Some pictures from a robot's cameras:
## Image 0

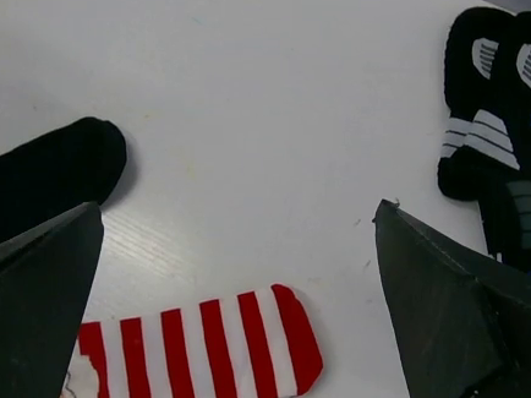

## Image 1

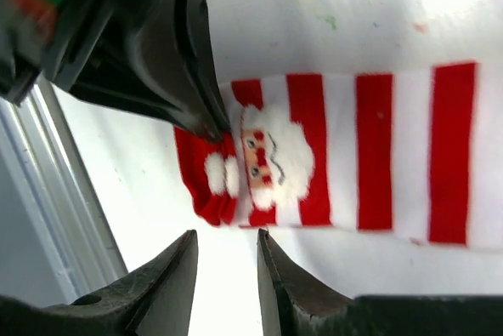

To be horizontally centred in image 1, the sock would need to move left.
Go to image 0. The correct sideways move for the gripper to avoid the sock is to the right.
